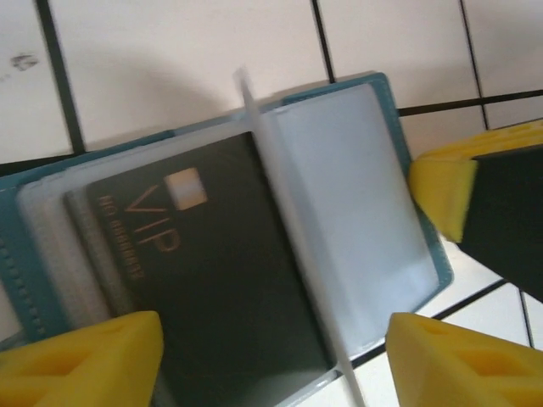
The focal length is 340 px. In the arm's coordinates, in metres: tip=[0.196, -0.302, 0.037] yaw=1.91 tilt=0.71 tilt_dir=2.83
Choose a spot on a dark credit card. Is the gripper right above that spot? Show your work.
Dark credit card: pixel (212, 281)
Going straight down, the gripper lands at: (252, 315)
Gap right in the picture ≈ -0.014 m
Gap up in the picture ≈ 0.012 m
Picture right, in the arm's axes = (cos(yaw), sin(yaw)) = (cos(1.91), sin(1.91)) = (-0.333, 0.943)
Picture up, in the arm's axes = (-sin(yaw), cos(yaw)) = (-0.943, -0.333)
Move = gap right * picture right + gap up * picture up = -0.014 * (-0.333, 0.943) + 0.012 * (-0.943, -0.333) = (-0.007, -0.017) m
New position = tip + move = (0.196, -0.302) + (-0.007, -0.017) = (0.189, -0.319) m
Distance to move = sqrt((-0.007)^2 + (-0.017)^2) = 0.018 m
Lined up (within 0.02 m)? 0.018 < 0.02, so yes
